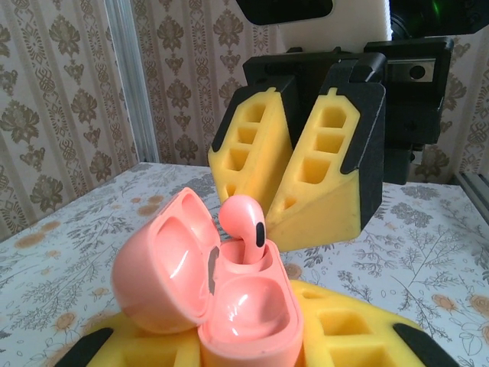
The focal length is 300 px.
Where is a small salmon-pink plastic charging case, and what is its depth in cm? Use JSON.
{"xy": [243, 309], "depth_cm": 7.2}
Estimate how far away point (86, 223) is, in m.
0.498
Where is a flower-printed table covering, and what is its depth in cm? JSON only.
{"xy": [416, 264], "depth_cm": 36.5}
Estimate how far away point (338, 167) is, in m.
0.103
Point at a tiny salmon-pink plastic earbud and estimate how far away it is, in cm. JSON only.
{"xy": [241, 219], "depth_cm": 9.6}
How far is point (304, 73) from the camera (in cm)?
14.1
